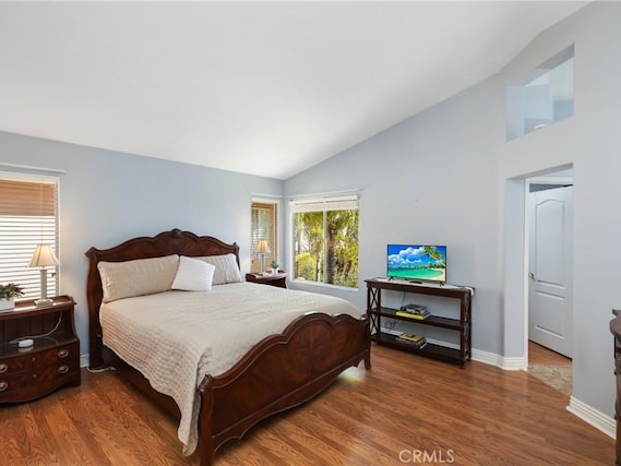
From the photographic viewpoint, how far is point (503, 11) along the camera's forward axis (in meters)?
2.49

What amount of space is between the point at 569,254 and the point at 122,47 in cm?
448

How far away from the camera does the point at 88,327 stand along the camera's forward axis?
3.14 m

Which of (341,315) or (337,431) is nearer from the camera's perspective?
(337,431)

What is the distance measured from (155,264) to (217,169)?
5.48 ft

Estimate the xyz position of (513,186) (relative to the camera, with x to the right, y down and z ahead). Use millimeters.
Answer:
(2049, -475, 3323)

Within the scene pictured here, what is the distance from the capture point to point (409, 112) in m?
3.94

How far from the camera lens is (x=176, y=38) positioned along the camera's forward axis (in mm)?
2096

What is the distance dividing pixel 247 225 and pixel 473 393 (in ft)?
11.4

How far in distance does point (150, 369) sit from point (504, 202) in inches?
139

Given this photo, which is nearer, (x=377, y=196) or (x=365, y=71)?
(x=365, y=71)

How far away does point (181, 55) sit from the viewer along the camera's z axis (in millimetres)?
2245

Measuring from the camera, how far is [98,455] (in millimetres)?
1907

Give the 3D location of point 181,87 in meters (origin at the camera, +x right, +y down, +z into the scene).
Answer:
(-1.08, -1.21, 2.61)

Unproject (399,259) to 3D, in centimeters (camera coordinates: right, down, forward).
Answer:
(107, 32, 388)

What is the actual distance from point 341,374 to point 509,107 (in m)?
3.16

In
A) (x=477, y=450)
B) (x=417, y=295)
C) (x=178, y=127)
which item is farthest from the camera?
(x=417, y=295)

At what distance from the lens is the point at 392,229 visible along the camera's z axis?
4200mm

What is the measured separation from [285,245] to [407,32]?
363cm

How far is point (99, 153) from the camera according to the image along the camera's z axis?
3252 millimetres

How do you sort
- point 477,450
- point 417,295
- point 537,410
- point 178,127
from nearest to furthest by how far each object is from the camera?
point 477,450, point 537,410, point 178,127, point 417,295

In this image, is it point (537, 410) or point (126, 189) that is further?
point (126, 189)

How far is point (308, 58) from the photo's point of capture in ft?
8.37
